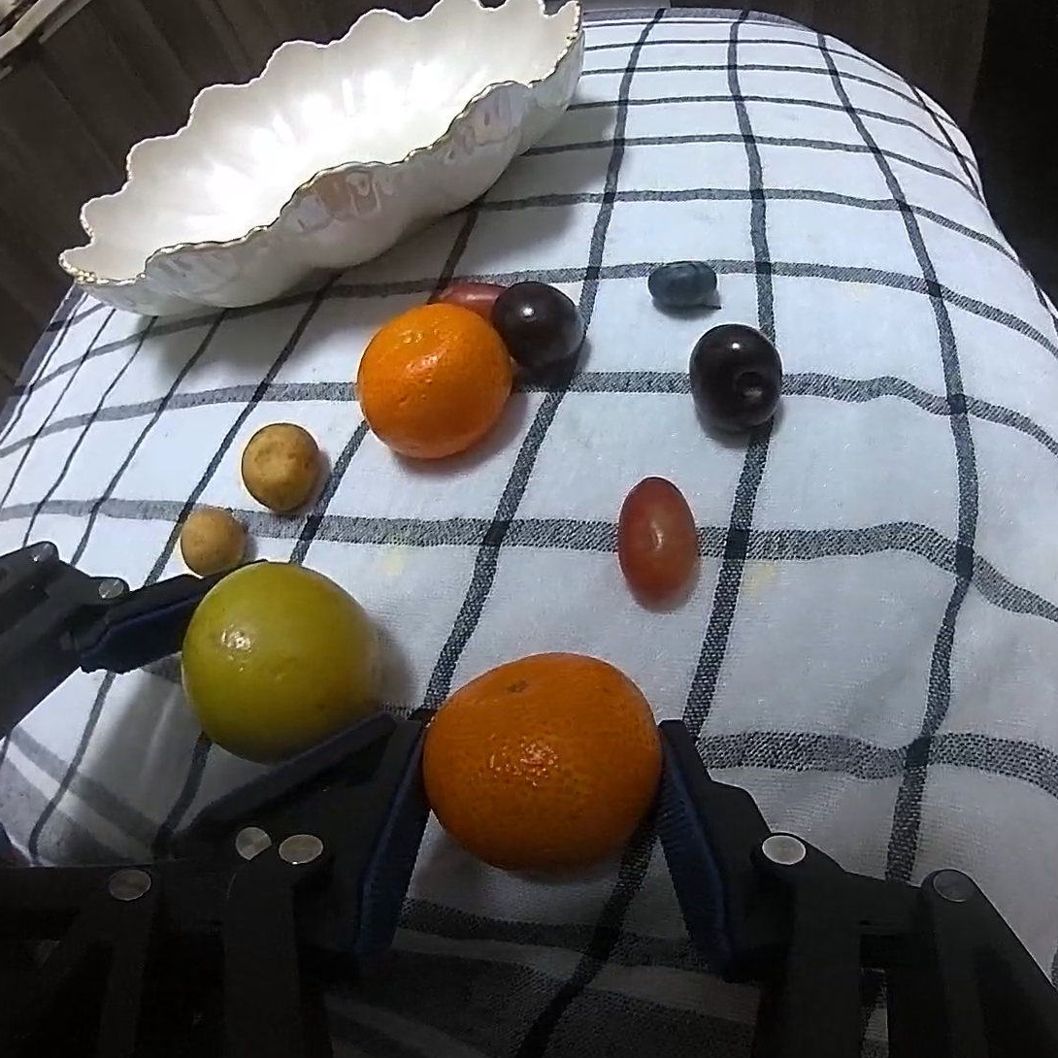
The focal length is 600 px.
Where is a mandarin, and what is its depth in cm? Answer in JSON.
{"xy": [545, 753], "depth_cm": 9.4}
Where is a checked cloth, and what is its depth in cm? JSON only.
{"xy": [917, 640], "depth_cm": 11.5}
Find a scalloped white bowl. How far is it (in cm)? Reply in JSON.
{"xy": [356, 140], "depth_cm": 27.5}
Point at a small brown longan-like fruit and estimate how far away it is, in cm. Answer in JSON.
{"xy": [281, 460], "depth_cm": 16.2}
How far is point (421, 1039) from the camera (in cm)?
10.8
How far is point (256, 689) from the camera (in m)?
0.112
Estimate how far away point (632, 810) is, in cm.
9.6
